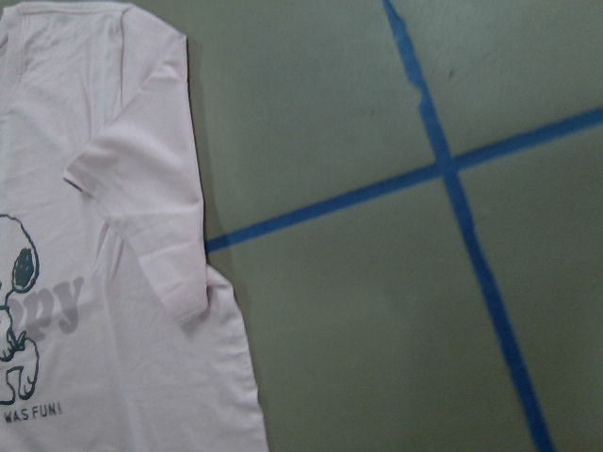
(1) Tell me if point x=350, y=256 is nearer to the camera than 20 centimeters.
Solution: nope
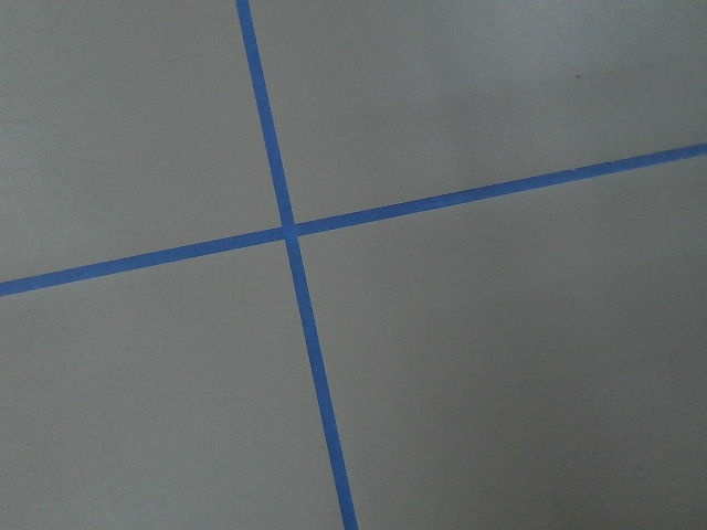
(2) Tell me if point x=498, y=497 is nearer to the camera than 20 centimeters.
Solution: nope
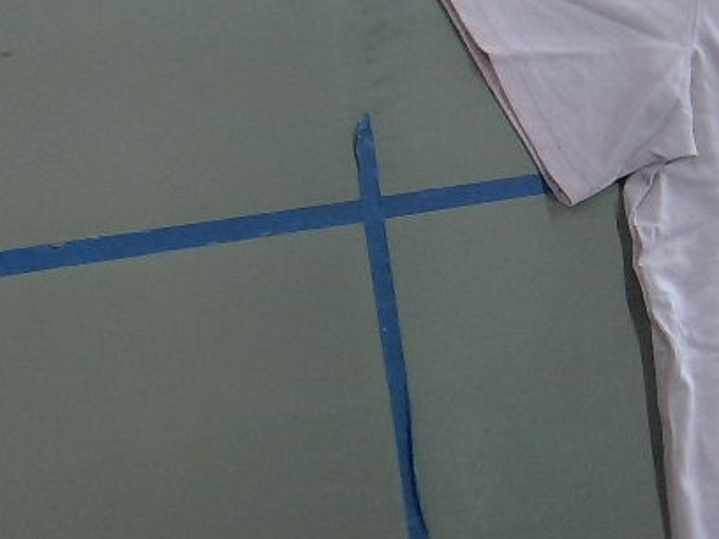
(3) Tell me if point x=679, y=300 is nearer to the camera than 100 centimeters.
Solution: yep
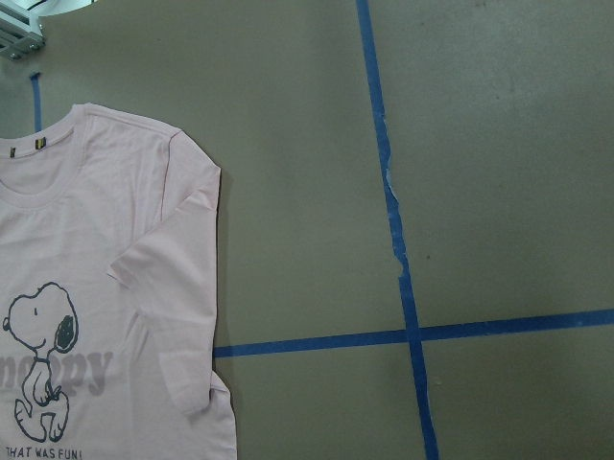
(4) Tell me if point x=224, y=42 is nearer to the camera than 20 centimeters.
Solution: nope
